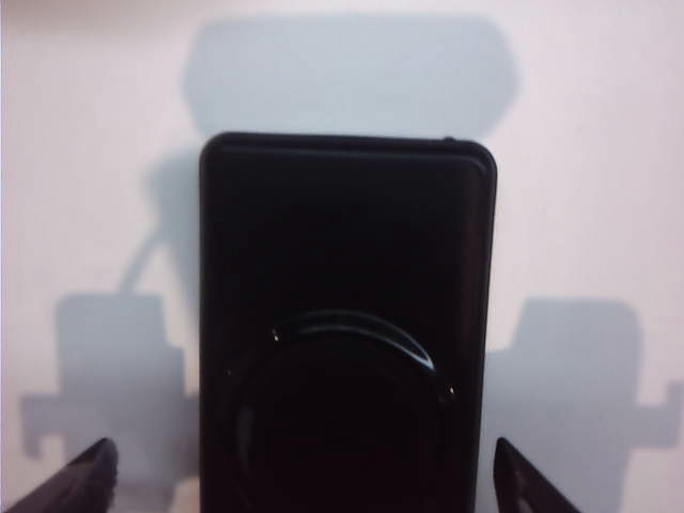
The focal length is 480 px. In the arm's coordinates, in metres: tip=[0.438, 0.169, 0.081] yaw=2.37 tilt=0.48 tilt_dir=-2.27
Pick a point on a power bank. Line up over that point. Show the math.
Power bank: pixel (348, 320)
Spot straight below the gripper: (315, 403)
Offset right in the picture ≈ 0.007 m
Offset up in the picture ≈ 0.021 m
Picture right, in the arm's axes = (cos(yaw), sin(yaw)) = (cos(2.37), sin(2.37)) = (-0.717, 0.697)
Picture up, in the arm's axes = (-sin(yaw), cos(yaw)) = (-0.697, -0.717)
Move = offset right × picture right + offset up × picture up = 0.007 × (-0.717, 0.697) + 0.021 × (-0.697, -0.717) = (-0.020, -0.010) m
Target = tip + move = (0.438, 0.169) + (-0.020, -0.010) = (0.418, 0.159) m
Distance to move = √((-0.020)² + (-0.010)²) = 0.022 m
Lined up before the move (within 0.02 m)? 0.022 ≥ 0.02, so no
